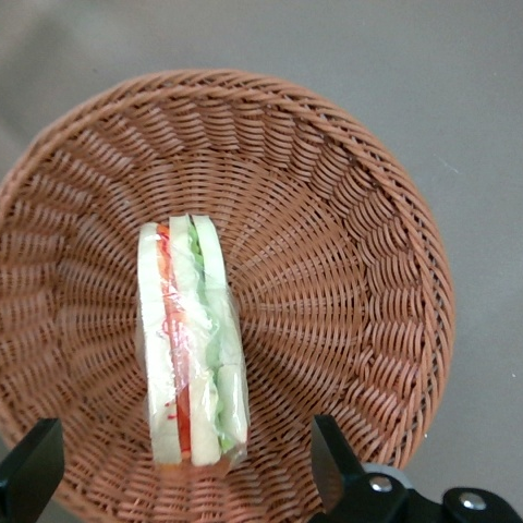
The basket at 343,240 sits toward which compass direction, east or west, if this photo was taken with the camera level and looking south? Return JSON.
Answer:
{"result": "west"}
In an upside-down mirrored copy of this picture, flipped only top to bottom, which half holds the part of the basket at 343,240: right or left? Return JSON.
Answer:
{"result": "right"}
